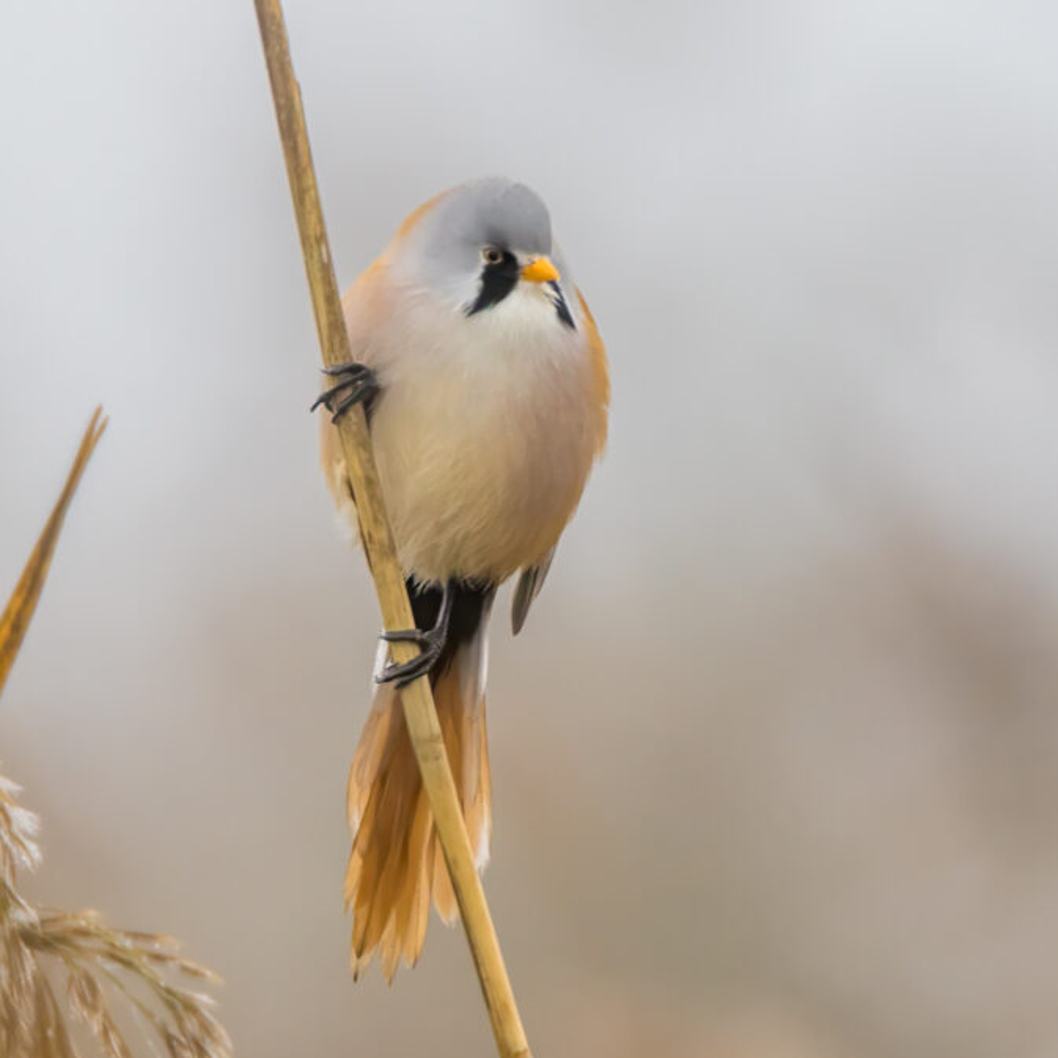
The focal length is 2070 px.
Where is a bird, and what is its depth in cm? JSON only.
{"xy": [456, 505], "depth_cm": 36.7}
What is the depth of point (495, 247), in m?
0.344
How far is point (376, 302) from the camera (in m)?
0.364
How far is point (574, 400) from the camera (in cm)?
35.4
